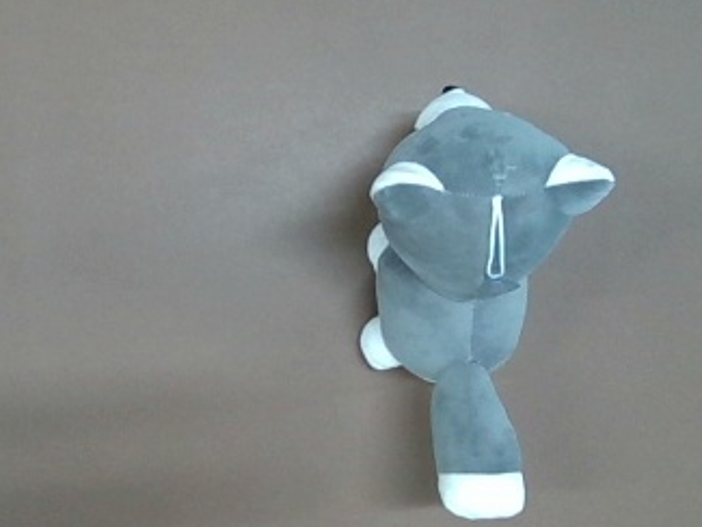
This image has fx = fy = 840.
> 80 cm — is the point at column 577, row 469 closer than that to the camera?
yes
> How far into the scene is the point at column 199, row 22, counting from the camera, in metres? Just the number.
0.61
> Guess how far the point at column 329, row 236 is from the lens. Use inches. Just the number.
25
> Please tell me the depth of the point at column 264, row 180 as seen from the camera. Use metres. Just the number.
0.62
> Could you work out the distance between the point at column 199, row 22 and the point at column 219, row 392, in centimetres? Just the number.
28
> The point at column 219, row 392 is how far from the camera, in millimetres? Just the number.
621
